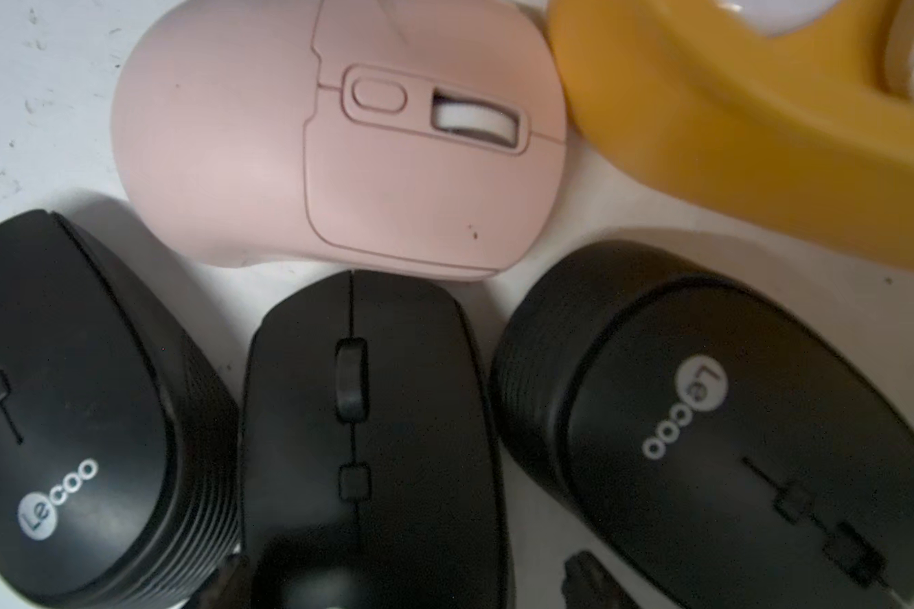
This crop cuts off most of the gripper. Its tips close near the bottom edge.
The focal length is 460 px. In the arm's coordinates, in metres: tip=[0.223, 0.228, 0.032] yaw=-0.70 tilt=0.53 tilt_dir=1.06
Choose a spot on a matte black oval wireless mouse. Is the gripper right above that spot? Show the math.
Matte black oval wireless mouse: at (369, 447)
Spot straight below the gripper: (413, 576)
Error right in the picture ≈ -0.009 m
Error up in the picture ≈ 0.024 m
Picture right, in the arm's axes = (cos(yaw), sin(yaw)) = (cos(-0.70), sin(-0.70)) = (0.765, -0.644)
Picture up, in the arm's axes = (-sin(yaw), cos(yaw)) = (0.644, 0.765)
Move = error right * picture right + error up * picture up = -0.009 * (0.765, -0.644) + 0.024 * (0.644, 0.765) = (0.009, 0.024) m
New position = tip + move = (0.223, 0.228) + (0.009, 0.024) = (0.232, 0.252) m
Length of the move = sqrt(0.009^2 + 0.024^2) = 0.026 m
Lined up (within 0.02 m)? 0.026 >= 0.02, so no
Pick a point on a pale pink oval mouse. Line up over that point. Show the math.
Pale pink oval mouse: at (342, 128)
Spot straight below the gripper: (413, 576)
Error right in the picture ≈ -0.012 m
Error up in the picture ≈ 0.083 m
Picture right, in the arm's axes = (cos(yaw), sin(yaw)) = (cos(-0.70), sin(-0.70)) = (0.765, -0.644)
Picture up, in the arm's axes = (-sin(yaw), cos(yaw)) = (0.644, 0.765)
Move = error right * picture right + error up * picture up = -0.012 * (0.765, -0.644) + 0.083 * (0.644, 0.765) = (0.044, 0.071) m
New position = tip + move = (0.223, 0.228) + (0.044, 0.071) = (0.267, 0.299) m
Length of the move = sqrt(0.044^2 + 0.071^2) = 0.084 m
Lined up to begin with (within 0.02 m)? 0.084 >= 0.02, so no
